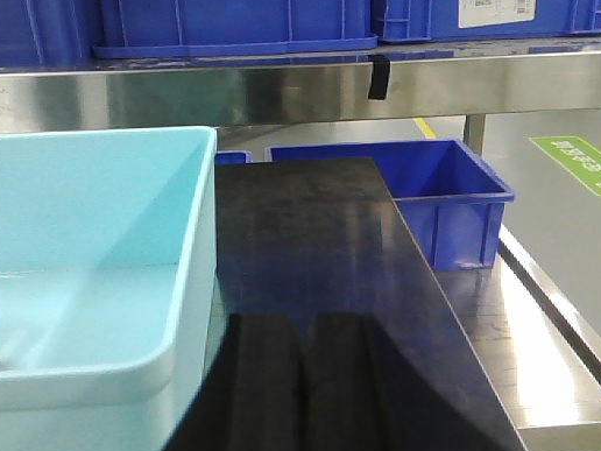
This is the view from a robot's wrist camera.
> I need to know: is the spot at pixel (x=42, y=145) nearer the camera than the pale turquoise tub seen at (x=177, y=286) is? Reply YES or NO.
NO
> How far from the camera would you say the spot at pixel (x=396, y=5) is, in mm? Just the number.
729
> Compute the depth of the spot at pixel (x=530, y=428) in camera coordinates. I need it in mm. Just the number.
838
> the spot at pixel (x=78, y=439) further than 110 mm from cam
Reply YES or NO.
YES
